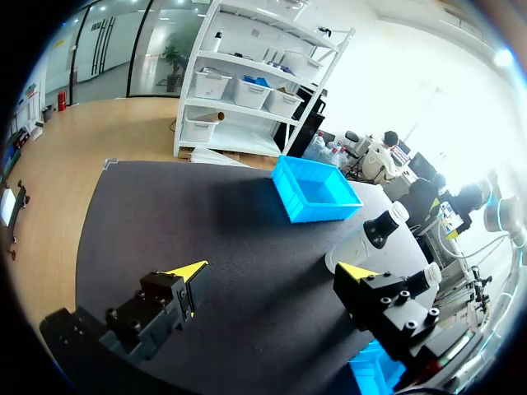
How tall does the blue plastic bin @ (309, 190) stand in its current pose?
7.4 centimetres
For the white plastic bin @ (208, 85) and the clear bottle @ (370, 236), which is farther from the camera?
the white plastic bin
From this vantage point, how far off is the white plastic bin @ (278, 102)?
133.0 centimetres
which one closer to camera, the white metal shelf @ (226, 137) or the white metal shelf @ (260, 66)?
the white metal shelf @ (260, 66)
